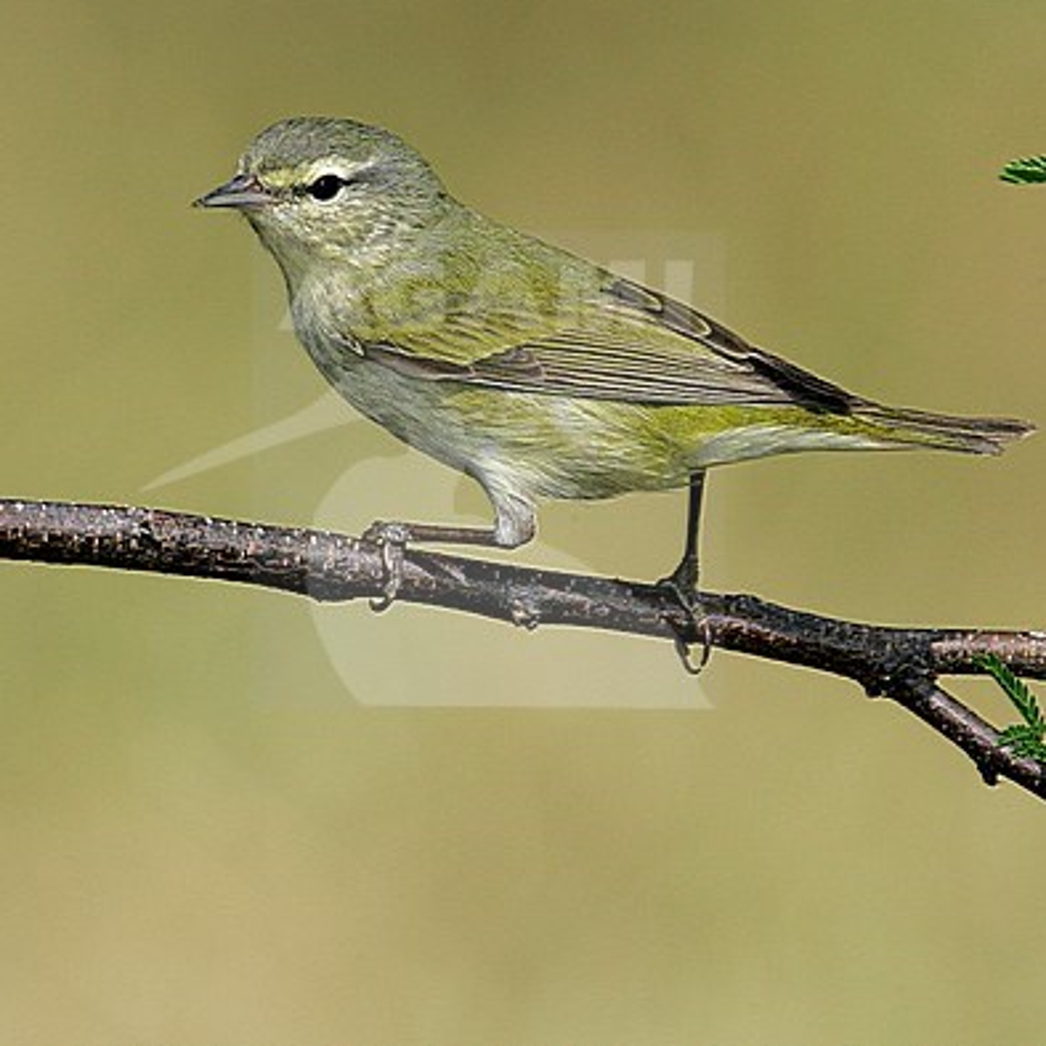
Q: From the camera, how far is the small bird at (529, 349)? Reply in plain English.
A: In camera coordinates, the small bird at (529, 349) has a depth of 17.6 in.
Q: Estimate the distance from the camera to the spot at pixel (67, 542). Reply in plain English.
A: The distance from the camera to the spot at pixel (67, 542) comes out to 13.9 in.
Q: Give the depth of the spot at pixel (601, 378) relative to the camera. Reply in plain English.
A: The estimated depth of the spot at pixel (601, 378) from the camera is 17.2 in.
Q: What's the distance from my viewpoint to the spot at pixel (736, 396)? Reply in plain English.
A: Relative to the camera, the spot at pixel (736, 396) sits at a depth of 16.3 in.
